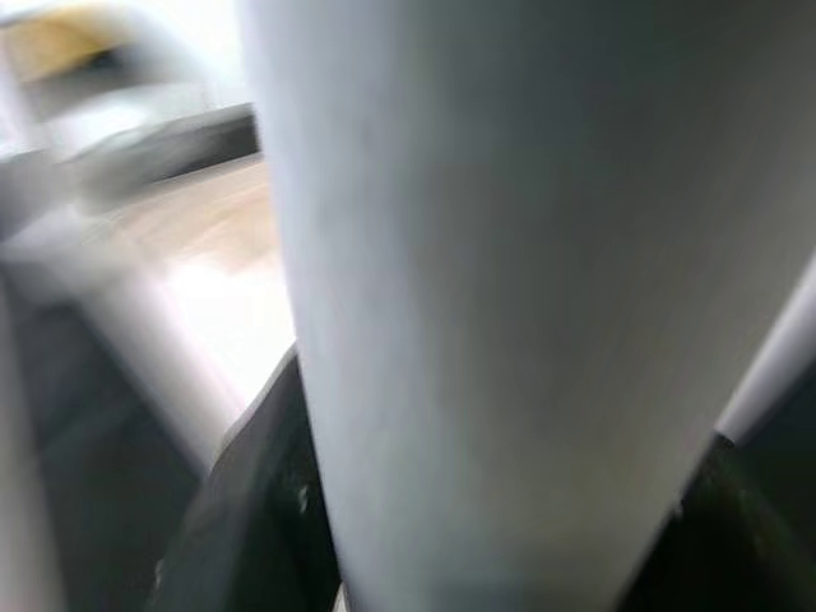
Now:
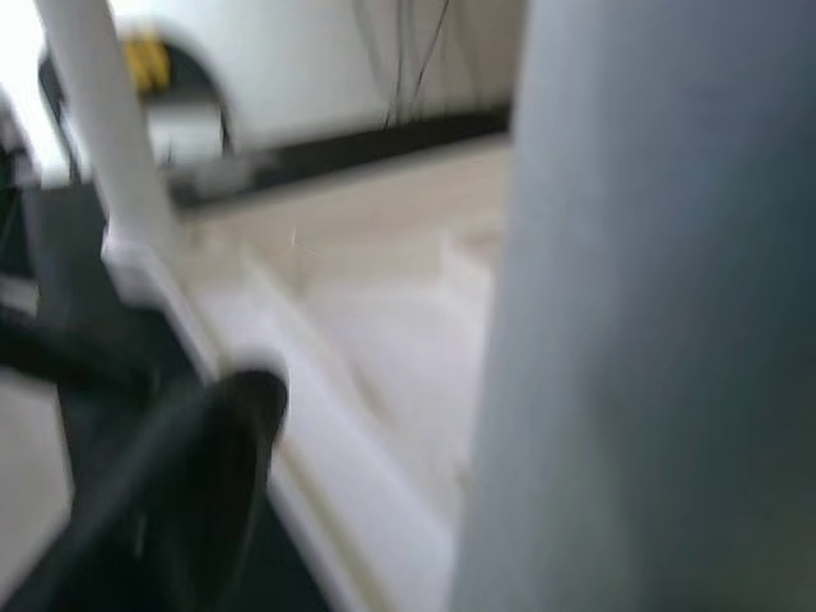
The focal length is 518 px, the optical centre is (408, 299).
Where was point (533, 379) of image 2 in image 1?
moved
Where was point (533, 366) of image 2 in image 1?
moved
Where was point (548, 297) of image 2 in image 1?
moved
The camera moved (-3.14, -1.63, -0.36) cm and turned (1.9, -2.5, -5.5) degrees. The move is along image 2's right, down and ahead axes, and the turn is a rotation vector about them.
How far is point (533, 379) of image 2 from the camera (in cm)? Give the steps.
In image 1: it moved, so can't triangulate
Depth ~ 4.4 cm
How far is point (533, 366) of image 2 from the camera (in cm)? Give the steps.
In image 1: it moved, so can't triangulate
Depth ~ 4.3 cm
